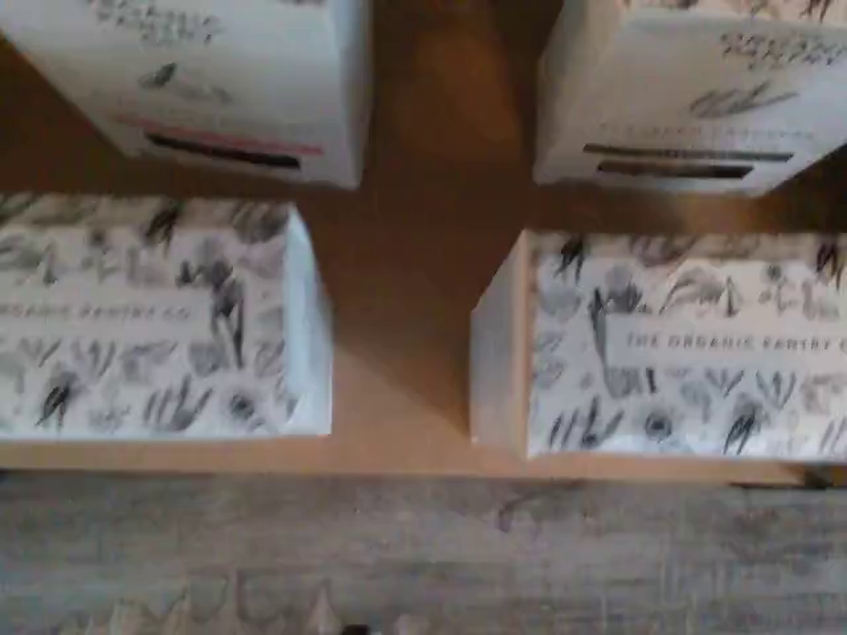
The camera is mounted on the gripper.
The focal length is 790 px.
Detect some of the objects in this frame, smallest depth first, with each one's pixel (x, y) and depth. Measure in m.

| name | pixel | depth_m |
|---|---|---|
| white patterned box | [122, 319] | 0.214 |
| white patterned box | [708, 345] | 0.221 |
| white patterned box | [282, 89] | 0.294 |
| white patterned box | [743, 97] | 0.303 |

